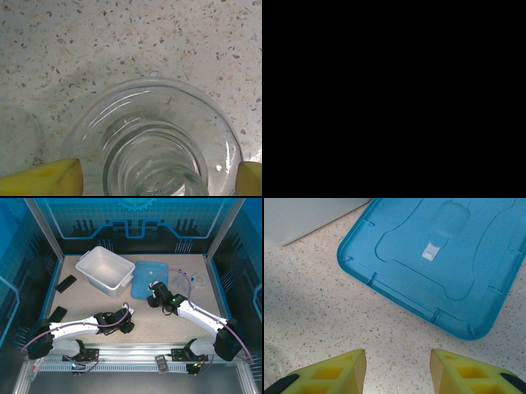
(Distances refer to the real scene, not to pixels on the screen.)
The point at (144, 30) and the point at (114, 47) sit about 2.1 centimeters from each other.
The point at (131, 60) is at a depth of 16.5 centimeters.
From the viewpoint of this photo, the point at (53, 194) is 7.4 centimeters away.
